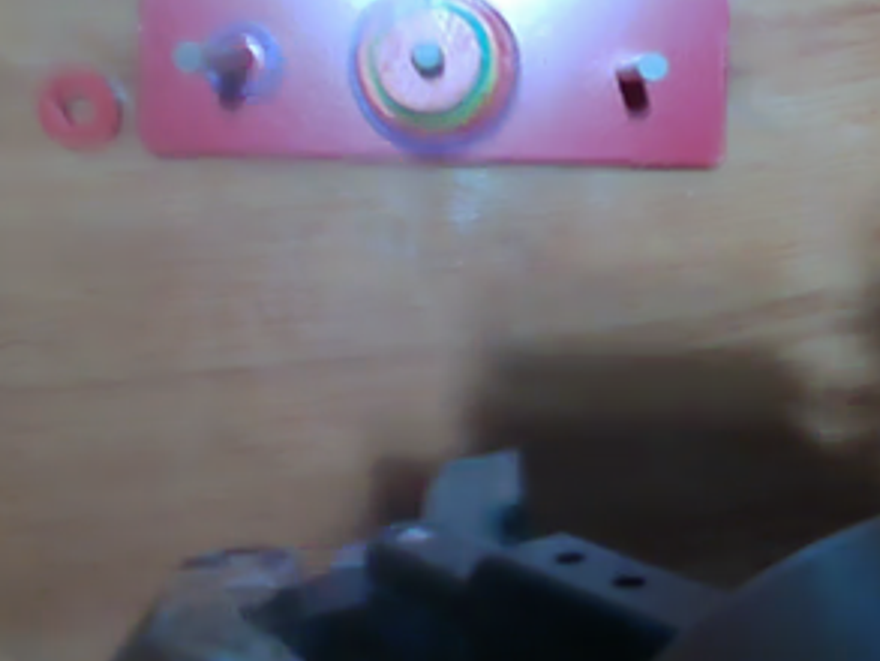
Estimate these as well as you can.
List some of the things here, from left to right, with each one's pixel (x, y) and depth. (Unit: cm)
red ring: [67, 85], 42.2 cm
purple ring: [265, 79], 41.5 cm

